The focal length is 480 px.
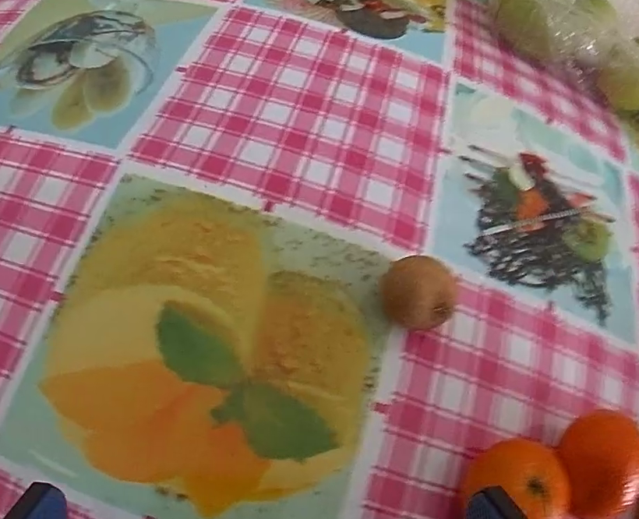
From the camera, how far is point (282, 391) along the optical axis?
0.147m

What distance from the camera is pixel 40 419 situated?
0.412 feet

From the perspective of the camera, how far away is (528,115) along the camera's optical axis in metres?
0.243

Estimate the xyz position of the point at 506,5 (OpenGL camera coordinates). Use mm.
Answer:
(121, 166, -259)

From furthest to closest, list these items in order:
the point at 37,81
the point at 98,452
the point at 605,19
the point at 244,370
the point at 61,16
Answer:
the point at 605,19 > the point at 61,16 > the point at 37,81 > the point at 244,370 > the point at 98,452

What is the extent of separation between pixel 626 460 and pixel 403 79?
0.197 meters

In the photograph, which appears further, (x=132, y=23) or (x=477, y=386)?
(x=132, y=23)

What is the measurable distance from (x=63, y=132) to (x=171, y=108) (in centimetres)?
4.8

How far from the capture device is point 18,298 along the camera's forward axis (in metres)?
0.143

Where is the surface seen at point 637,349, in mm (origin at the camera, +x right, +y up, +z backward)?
(153, -34, -188)

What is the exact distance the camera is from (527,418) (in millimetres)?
161

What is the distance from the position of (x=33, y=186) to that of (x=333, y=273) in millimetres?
123

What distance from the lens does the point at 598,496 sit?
12.3 cm

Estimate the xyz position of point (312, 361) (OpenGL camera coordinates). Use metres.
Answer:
(-0.002, -0.033, -0.154)

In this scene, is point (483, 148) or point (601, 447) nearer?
point (601, 447)

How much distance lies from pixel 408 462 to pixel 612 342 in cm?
11.7

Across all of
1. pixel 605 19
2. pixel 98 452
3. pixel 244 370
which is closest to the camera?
pixel 98 452

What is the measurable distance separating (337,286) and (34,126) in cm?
14.8

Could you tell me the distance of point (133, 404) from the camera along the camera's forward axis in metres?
0.135

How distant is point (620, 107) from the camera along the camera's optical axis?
0.905ft

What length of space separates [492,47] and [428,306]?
8.32 inches

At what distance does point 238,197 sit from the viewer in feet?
0.585

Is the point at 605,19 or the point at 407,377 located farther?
the point at 605,19
